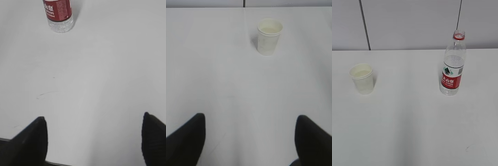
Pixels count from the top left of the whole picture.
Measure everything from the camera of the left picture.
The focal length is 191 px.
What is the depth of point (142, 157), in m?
0.310
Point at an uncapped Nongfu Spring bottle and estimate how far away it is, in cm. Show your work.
Pixel: (58, 13)
Edges: (46, 17), (72, 13)
Apparent size = √((72 - 46)² + (17 - 13)²) = 26 px
Physical size ≈ 6.0 cm
Depth = focal length × physical size / apparent size = 191 × 6.0 / 26 = 44.1 cm
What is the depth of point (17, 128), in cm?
34.2
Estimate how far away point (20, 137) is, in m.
0.089
